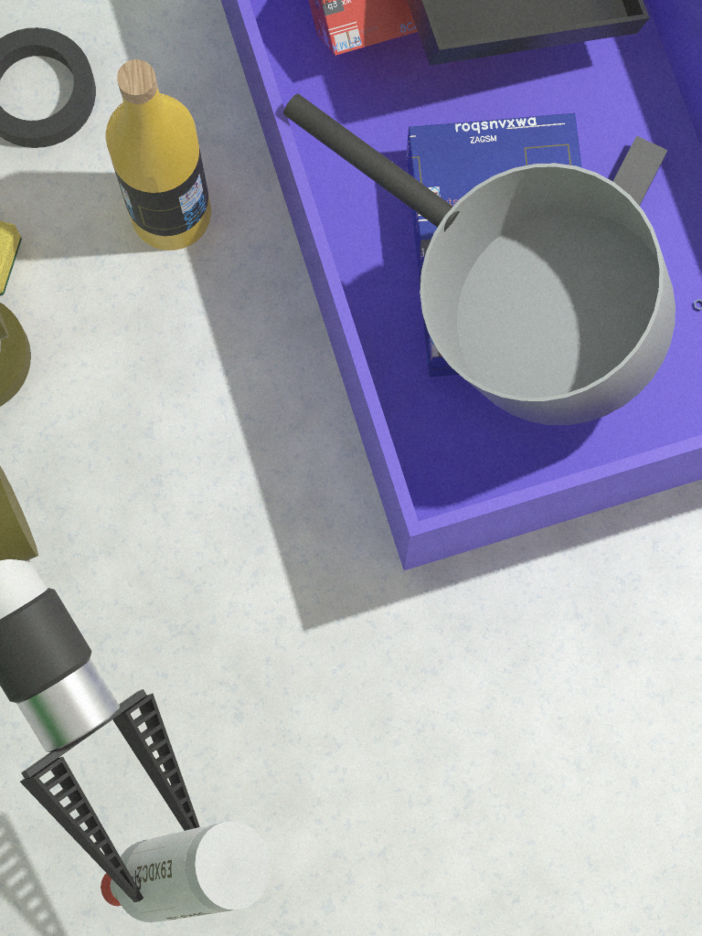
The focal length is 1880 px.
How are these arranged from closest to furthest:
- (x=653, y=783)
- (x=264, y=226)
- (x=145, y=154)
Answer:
(x=145, y=154)
(x=653, y=783)
(x=264, y=226)

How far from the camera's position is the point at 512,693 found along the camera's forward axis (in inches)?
65.56

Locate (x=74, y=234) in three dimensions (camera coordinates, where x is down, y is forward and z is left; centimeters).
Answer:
(-21.8, 175.6, 25.8)

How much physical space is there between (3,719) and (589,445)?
0.579 meters

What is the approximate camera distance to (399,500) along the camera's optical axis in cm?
152.9

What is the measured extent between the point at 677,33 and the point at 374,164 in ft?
1.184

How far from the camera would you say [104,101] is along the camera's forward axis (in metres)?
1.785

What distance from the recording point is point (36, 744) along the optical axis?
1.654m

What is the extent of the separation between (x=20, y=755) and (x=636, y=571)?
1.872ft

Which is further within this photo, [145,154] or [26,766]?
[26,766]

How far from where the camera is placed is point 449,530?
1.552 metres

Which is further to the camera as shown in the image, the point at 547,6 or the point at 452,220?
the point at 547,6

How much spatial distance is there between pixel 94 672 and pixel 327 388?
0.415 meters

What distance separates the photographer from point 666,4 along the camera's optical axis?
68.75 inches

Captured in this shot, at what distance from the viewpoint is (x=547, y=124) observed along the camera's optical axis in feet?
5.597

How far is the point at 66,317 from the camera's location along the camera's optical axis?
1739 millimetres

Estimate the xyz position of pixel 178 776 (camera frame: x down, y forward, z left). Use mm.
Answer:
(239, 1460, 134)

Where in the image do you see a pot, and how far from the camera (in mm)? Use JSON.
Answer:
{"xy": [533, 281], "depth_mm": 1647}
